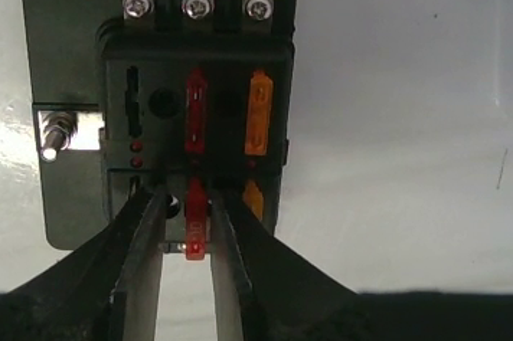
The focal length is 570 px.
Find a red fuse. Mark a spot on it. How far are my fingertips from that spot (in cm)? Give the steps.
Where the fingertips would meet: pixel (175, 200), depth: about 14.9 cm
Red fuse: pixel (198, 203), depth: about 14.7 cm
Forward = object depth - fingertip depth = 14.7 - 14.9 = -0.2 cm
Right of the fingertips: about 0.6 cm
Down from the fingertips: about 0.1 cm
Distance = sqrt(forward^2 + right^2 + down^2) = sqrt((-0.2)^2 + 0.6^2 + 0.1^2) = 0.6 cm
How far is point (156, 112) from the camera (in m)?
0.144
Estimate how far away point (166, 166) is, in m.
0.150
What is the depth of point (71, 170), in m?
0.165
